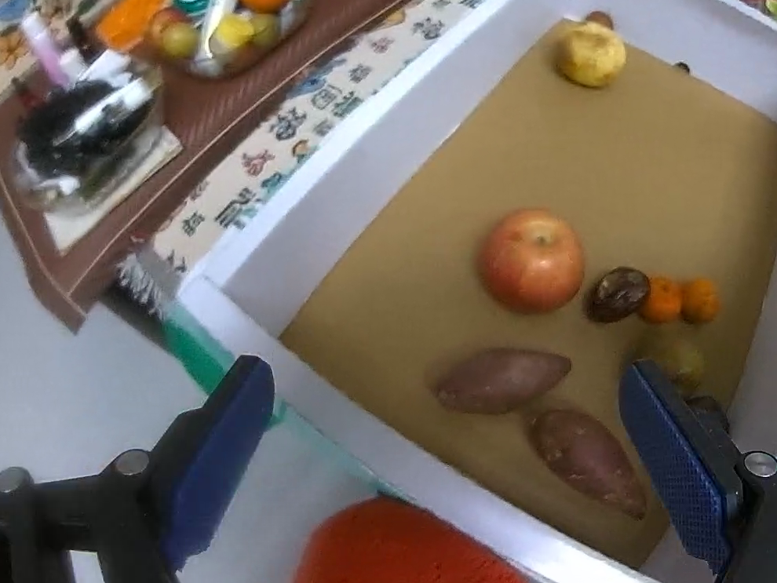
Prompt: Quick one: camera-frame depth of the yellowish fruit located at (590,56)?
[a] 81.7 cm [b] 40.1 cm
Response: b

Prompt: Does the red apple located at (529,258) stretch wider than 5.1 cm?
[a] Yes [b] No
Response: a

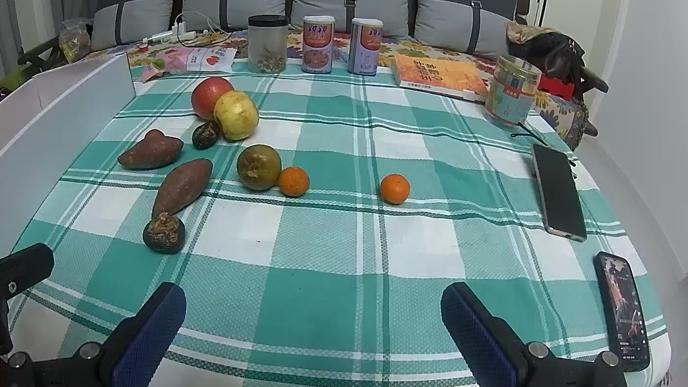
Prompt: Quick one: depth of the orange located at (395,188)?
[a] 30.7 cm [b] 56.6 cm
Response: a

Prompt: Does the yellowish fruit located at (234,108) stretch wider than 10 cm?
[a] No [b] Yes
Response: a

